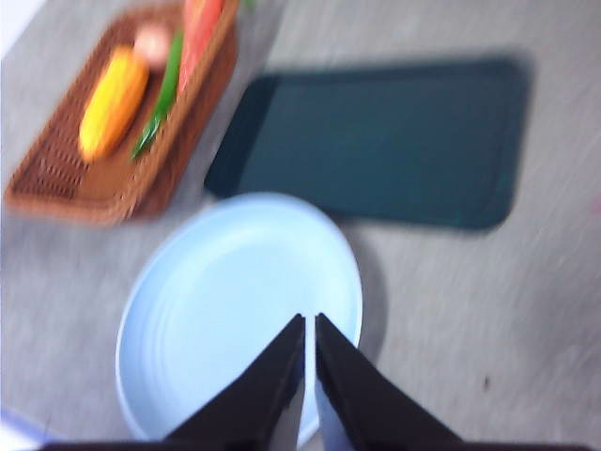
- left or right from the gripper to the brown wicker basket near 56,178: Left.
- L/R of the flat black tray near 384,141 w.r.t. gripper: Right.
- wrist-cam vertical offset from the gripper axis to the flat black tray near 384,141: Up 0.010 m.
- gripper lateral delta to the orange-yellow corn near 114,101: Left 0.215 m.
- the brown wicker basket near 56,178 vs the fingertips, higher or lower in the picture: Higher.
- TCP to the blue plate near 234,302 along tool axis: 0.186 m.
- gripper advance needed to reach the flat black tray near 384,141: 0.243 m.
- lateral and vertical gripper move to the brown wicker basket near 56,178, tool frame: Left 0.275 m, then down 0.051 m.
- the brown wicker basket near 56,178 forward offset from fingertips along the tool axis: 0.349 m.
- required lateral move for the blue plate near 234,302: Left.
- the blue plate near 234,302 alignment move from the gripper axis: Left 0.059 m, then down 0.107 m.
